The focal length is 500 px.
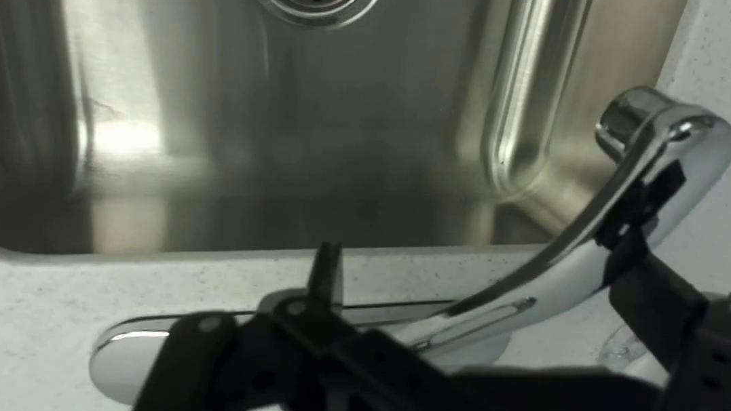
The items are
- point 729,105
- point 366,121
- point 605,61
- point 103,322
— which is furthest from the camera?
point 366,121

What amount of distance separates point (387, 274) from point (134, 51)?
240mm

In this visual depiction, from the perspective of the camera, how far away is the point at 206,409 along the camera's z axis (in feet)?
0.283

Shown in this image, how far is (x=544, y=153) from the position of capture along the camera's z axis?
409 mm

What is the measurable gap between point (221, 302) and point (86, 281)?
2.67 inches

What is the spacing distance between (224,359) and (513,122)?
366 mm

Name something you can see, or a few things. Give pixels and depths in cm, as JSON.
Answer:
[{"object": "faucet nozzle", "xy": [552, 280], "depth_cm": 16.0}]

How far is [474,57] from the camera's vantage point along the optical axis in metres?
0.409

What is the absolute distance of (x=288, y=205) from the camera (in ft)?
1.288

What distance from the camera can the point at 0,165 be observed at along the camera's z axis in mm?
308

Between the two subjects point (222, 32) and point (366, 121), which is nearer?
point (222, 32)

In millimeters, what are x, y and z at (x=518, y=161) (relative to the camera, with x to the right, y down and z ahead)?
(131, -37, 421)

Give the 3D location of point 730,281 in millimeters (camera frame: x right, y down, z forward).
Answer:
(277, 58, 374)

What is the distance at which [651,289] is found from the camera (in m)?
0.132

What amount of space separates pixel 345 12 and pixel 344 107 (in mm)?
74

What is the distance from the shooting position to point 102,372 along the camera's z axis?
0.277 m

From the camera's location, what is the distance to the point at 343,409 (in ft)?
0.325

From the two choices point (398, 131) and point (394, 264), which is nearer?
point (394, 264)
